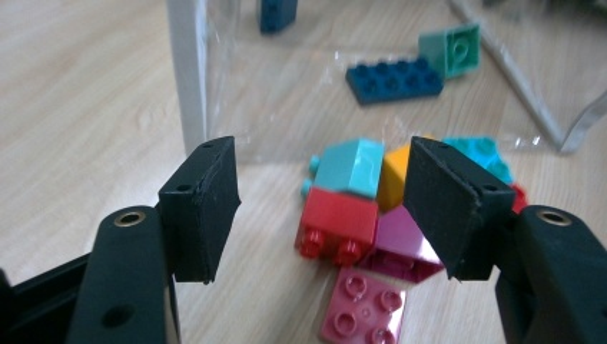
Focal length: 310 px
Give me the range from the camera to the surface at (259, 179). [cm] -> roughly 17.5 centimetres
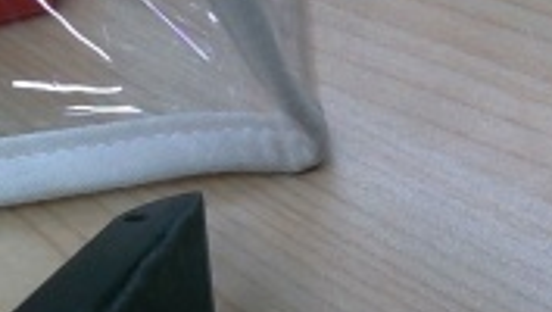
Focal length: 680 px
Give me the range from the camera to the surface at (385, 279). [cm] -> roughly 10.6 centimetres
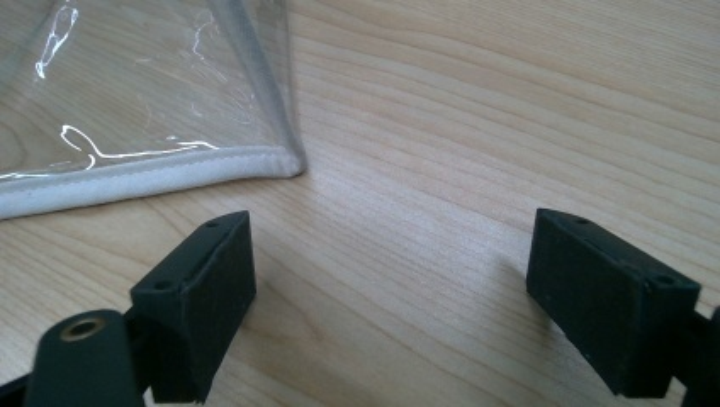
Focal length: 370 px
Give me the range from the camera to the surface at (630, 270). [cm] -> roughly 6.3 centimetres
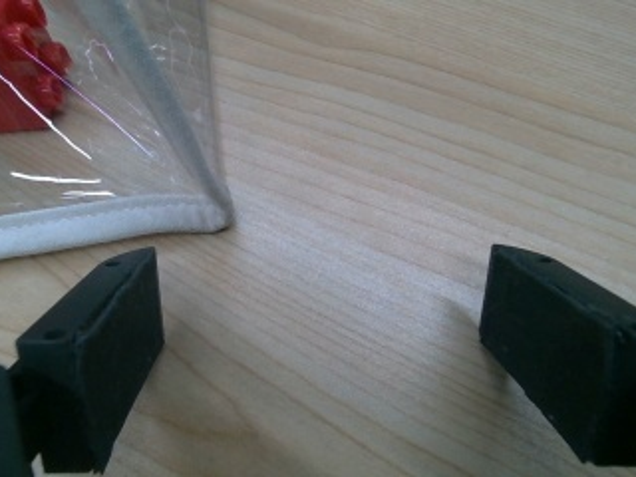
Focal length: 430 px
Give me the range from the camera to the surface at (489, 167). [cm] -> roughly 13.3 centimetres
